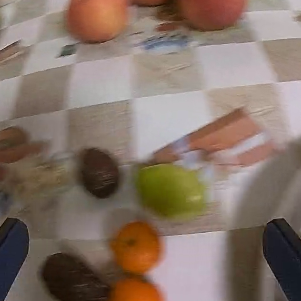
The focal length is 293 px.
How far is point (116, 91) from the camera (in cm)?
27.8
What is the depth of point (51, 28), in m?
0.36
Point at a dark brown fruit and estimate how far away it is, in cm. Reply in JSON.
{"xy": [73, 283], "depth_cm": 18.1}
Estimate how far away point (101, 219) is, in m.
0.23
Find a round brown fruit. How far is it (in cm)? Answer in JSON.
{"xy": [99, 171], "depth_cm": 21.8}
